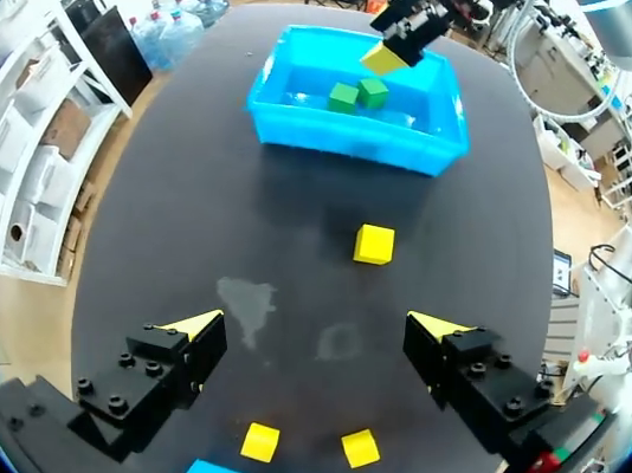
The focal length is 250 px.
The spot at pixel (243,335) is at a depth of 22.8 centimetres.
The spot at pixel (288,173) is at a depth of 27.0 centimetres.
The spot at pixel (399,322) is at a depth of 23.8 centimetres.
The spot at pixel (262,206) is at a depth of 26.0 centimetres.
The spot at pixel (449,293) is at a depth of 24.6 centimetres.
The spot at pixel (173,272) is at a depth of 23.8 centimetres.
